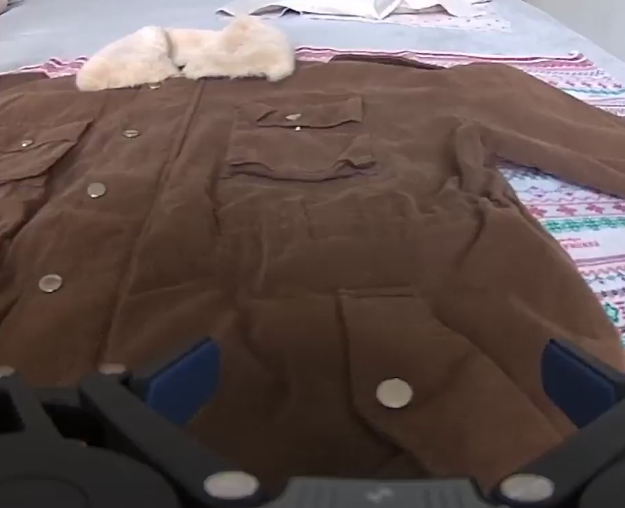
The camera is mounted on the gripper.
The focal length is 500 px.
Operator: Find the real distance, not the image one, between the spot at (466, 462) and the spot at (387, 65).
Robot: My estimate is 0.431 m.
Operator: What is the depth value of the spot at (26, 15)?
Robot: The depth is 1.087 m.
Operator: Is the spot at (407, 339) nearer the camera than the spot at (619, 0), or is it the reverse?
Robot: I'd say the spot at (407, 339).
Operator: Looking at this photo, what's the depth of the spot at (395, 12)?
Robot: Approximately 0.862 m.
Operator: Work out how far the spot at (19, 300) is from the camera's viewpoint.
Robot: The camera is 0.249 m from the spot at (19, 300).
